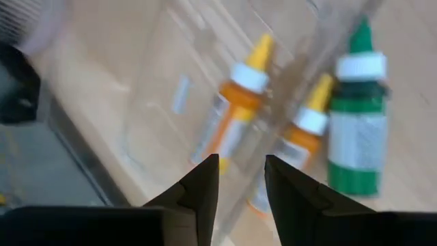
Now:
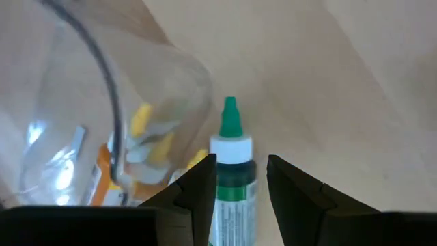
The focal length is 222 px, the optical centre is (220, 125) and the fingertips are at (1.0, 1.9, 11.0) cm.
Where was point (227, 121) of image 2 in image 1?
[357, 38]
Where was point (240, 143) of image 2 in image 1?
[368, 59]
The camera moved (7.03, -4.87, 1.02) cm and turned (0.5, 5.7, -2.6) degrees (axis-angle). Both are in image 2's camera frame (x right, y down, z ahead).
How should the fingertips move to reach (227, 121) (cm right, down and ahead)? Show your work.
In image 1: (357, 38)
Lens distortion: small
With the camera's turn undone = (357, 38) rotated by (-0.5, -5.7, 2.6) degrees = (331, 50)
Parallax in x = 331 - 227 = 104 px
Pixels from centre = 331 - 220 = 111 px
Depth = (focal length * move right - pixels from centre * move ahead) / parallax = (222 * 7.03 - 111 * 1.02) / 104 = (1560.66 - 113.22) / 104 = 1447.44 / 104 = 13.9 cm
Right of the camera = (x - centre x) * depth / focal length = (227 - 220) * 13.9 / 222 = 0.4 cm
Down from the camera = (y - centre y) * depth / focal length = (121 - 125) * 13.9 / 222 = -0.3 cm
From the fingertips = (right, down, depth) - fingertips = (0.4, -0.3, 13.9) - (1.0, 1.9, 11.0) = (-0.6, -2.2, 2.9) cm
Between the fingers? no
